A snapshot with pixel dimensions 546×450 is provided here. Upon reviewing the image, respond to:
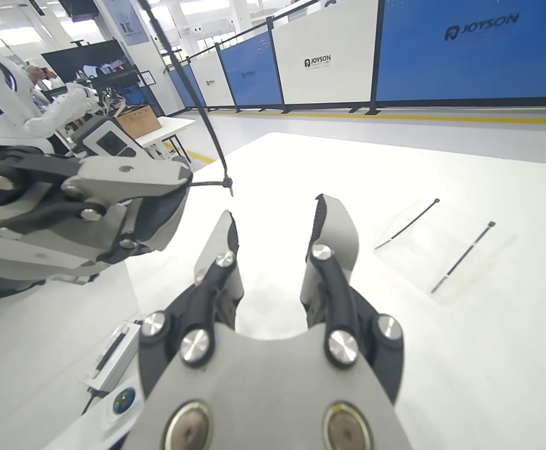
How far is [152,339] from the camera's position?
0.201ft

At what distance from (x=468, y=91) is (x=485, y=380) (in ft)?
7.817

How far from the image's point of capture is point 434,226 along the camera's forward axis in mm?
269

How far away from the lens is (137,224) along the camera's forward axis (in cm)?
10.7

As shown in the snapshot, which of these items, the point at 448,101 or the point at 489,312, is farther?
the point at 448,101

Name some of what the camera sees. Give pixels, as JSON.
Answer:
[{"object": "clear sheet", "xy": [431, 246]}, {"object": "loose tie", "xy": [419, 216]}]

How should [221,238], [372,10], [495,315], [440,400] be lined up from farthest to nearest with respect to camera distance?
[372,10] > [495,315] > [440,400] > [221,238]

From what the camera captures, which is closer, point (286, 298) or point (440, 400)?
point (440, 400)

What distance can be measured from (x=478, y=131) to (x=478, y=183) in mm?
1757

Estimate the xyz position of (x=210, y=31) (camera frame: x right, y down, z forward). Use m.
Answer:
(-1.404, -4.070, 4.199)

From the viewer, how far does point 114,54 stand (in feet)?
11.421

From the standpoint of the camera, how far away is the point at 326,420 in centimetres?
4.3

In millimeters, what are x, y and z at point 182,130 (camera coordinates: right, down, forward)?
(-662, -616, 1374)

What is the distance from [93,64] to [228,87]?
91.65 inches

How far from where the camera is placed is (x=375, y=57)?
6.255 feet

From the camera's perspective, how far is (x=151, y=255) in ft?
1.167

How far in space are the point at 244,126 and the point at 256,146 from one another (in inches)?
102.41

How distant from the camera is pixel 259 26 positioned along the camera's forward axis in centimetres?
258.6
